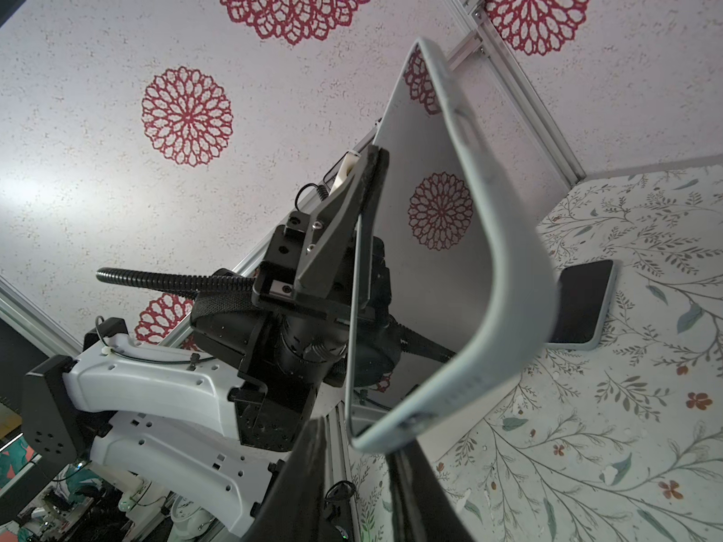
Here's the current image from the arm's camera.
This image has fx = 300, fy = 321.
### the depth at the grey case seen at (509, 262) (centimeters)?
4.6 centimeters from the camera.

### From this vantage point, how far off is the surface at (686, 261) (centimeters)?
The camera is 37.3 centimeters from the surface at (686, 261).

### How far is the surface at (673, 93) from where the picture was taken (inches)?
Roughly 18.4 inches.

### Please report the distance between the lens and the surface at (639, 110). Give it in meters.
0.521 meters or so.

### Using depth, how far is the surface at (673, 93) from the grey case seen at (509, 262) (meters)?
I get 0.672 meters.

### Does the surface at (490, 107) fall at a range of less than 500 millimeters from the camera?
No

